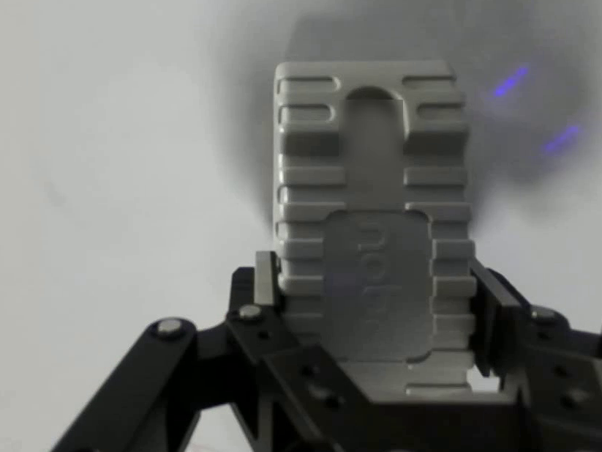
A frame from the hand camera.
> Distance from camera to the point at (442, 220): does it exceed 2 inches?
yes
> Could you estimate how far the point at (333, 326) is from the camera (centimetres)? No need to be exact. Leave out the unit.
14
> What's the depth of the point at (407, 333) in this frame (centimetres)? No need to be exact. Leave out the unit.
14
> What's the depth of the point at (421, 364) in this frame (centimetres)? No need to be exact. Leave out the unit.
14
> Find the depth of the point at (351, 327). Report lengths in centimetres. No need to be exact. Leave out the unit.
14
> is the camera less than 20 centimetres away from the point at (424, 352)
yes
